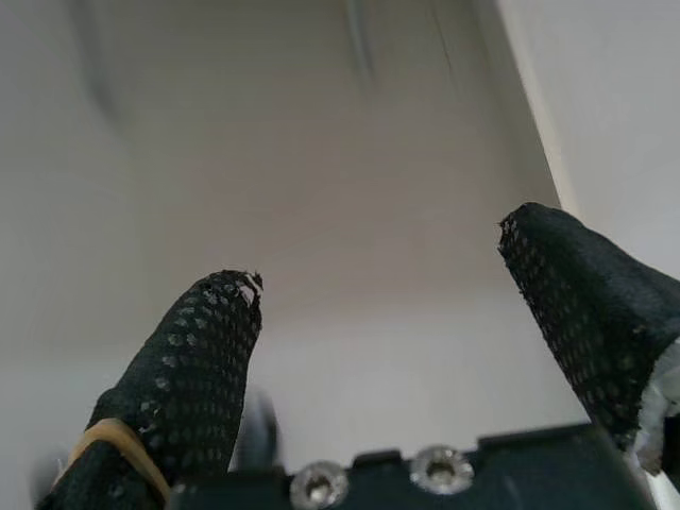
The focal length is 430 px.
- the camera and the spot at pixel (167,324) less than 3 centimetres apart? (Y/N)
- N
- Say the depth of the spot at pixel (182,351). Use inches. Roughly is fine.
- 3 inches
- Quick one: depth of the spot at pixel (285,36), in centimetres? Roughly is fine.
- 80 centimetres
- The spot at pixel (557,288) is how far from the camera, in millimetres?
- 77 millimetres
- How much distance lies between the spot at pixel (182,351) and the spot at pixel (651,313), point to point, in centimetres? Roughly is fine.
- 7 centimetres
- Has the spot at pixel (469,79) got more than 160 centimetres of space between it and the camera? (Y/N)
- N
